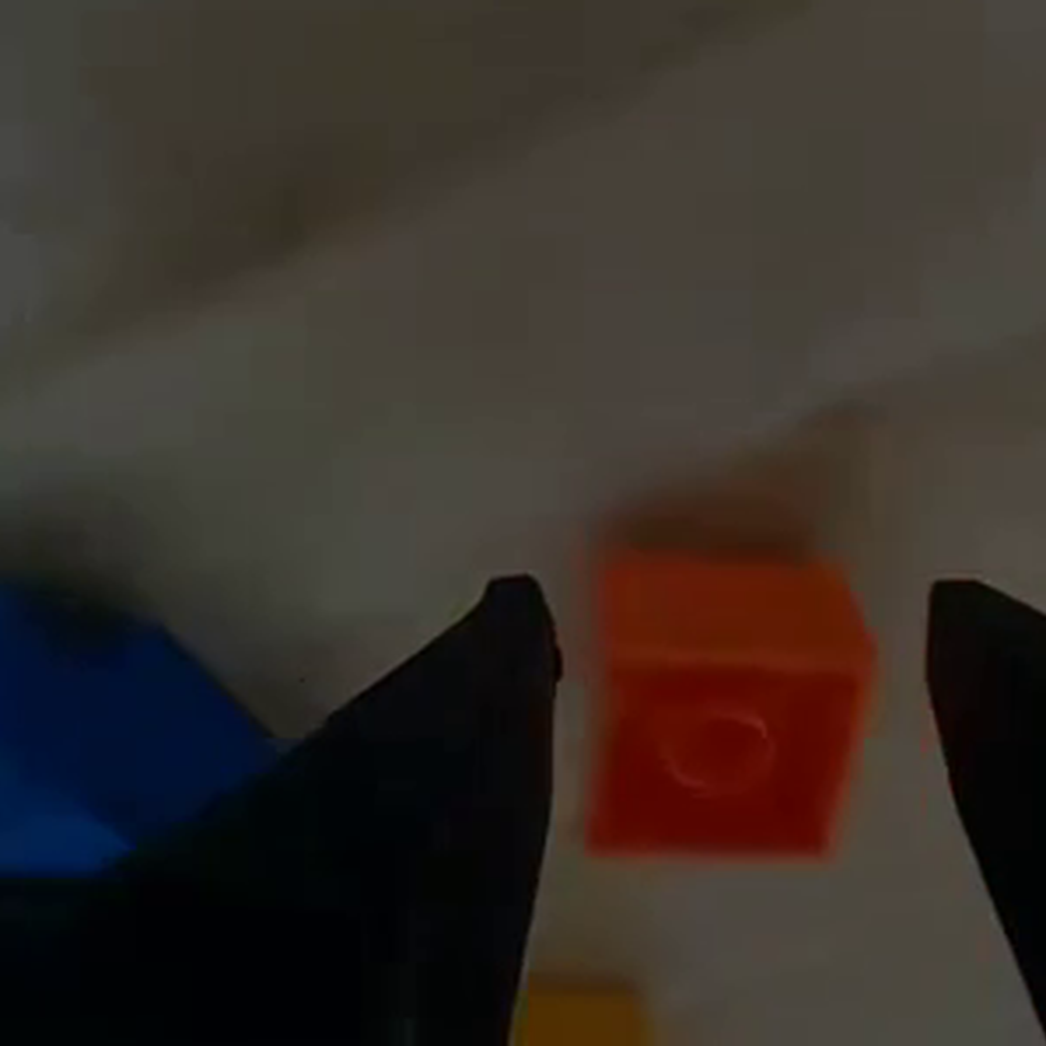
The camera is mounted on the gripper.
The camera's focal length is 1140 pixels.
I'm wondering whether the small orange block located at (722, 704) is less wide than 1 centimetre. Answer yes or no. No.
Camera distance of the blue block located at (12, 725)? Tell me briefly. 12.1 centimetres.
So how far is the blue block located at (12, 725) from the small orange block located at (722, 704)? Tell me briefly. Close to 7.7 centimetres.
